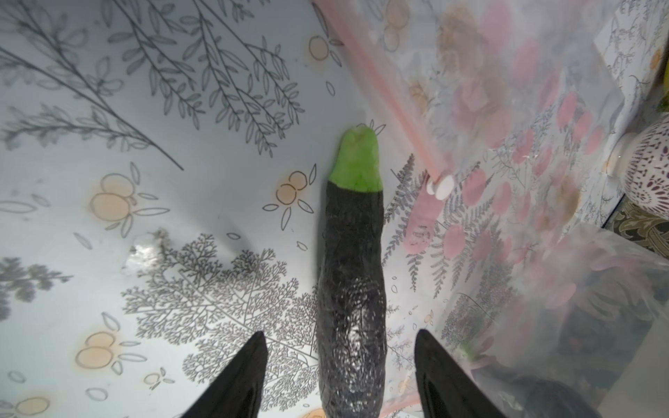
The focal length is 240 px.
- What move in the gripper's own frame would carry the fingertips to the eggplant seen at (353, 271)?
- Right by 0.7 cm, up by 1.6 cm and forward by 2.0 cm
